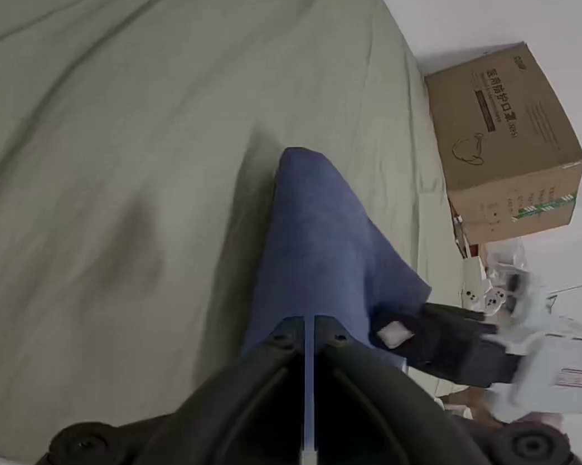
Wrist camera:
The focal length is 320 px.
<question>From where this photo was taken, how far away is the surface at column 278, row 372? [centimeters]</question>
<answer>8.1</answer>
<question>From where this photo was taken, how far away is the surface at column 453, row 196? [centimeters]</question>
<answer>96.8</answer>
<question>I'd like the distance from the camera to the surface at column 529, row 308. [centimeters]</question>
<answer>19.4</answer>
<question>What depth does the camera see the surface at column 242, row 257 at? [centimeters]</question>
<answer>19.3</answer>
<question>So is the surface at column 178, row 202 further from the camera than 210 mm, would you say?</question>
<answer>No.</answer>
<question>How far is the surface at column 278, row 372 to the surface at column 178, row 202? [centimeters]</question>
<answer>10.9</answer>
